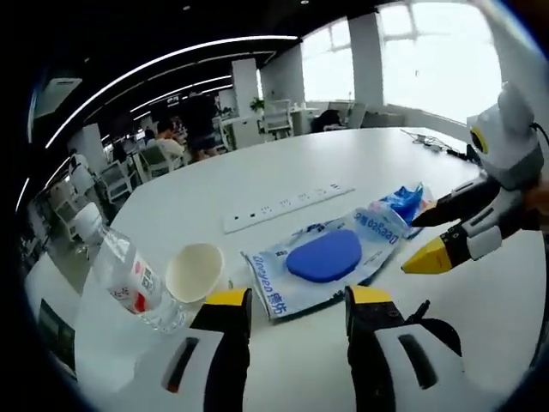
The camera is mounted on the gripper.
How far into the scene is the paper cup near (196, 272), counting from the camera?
~17.2 centimeters.
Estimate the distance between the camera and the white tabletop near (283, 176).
~48.7 centimeters.
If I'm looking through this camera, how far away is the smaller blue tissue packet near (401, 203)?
~27.6 centimeters.
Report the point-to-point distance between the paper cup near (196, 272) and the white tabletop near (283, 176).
~36.4 centimeters.
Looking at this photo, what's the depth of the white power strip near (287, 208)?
~35.8 centimeters.
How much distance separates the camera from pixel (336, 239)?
~25.6 centimeters.
